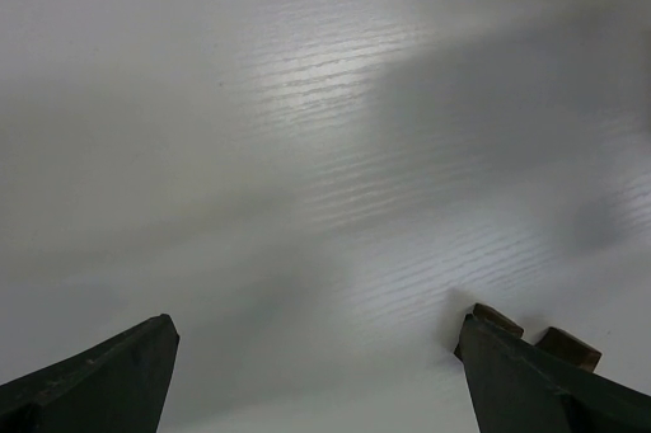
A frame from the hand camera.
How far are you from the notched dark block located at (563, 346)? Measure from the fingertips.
161 mm
